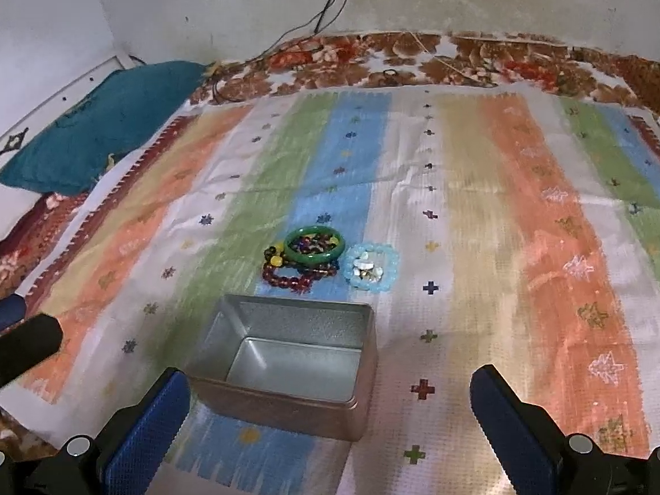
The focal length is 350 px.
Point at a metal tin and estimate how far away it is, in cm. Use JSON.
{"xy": [286, 363], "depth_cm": 32.9}
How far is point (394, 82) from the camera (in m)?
0.76
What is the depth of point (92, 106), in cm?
76.0
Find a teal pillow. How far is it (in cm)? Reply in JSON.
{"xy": [64, 159], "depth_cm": 68.1}
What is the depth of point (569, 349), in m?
0.28
